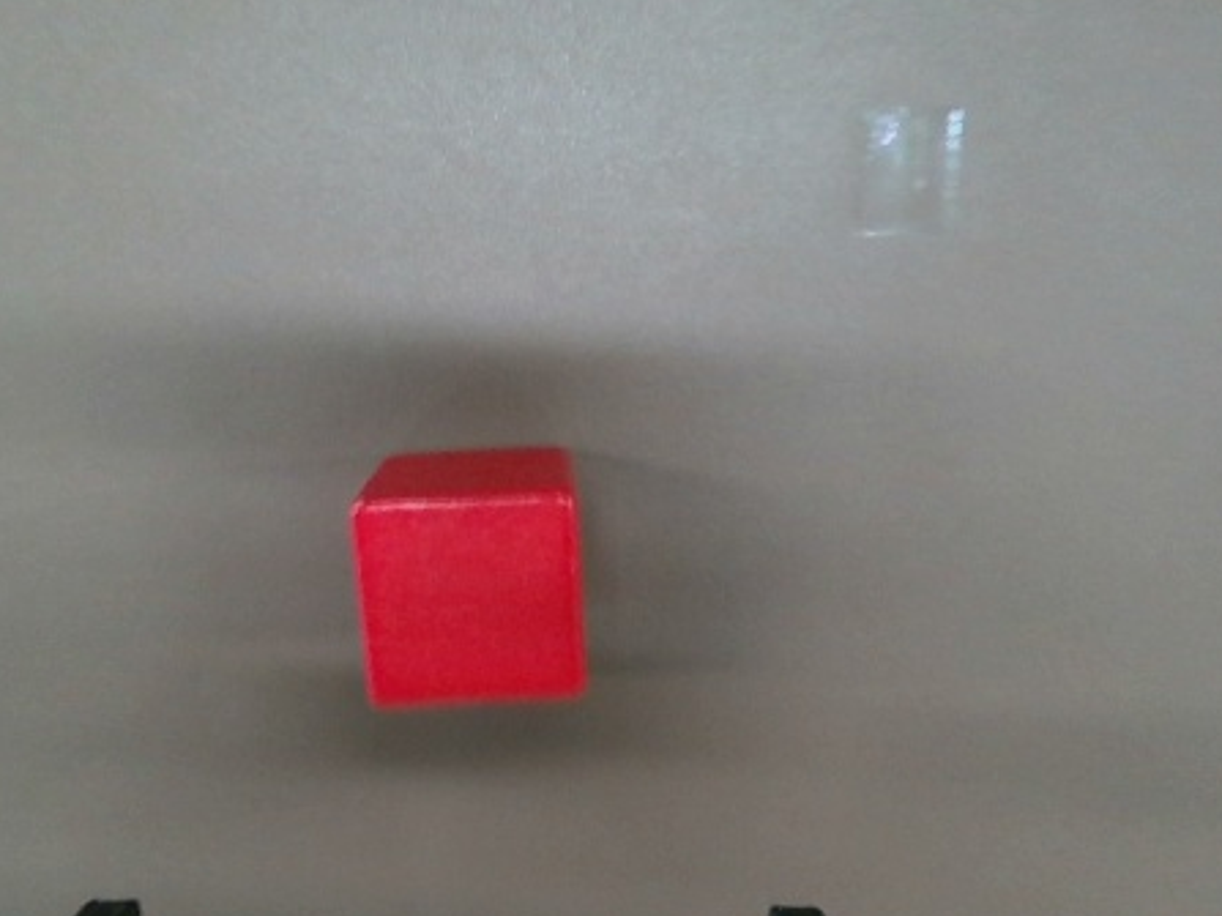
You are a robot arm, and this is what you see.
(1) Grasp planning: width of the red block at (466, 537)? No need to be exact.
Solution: Approximately 5 cm.
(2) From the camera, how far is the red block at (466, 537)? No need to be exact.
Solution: Approximately 24 cm.
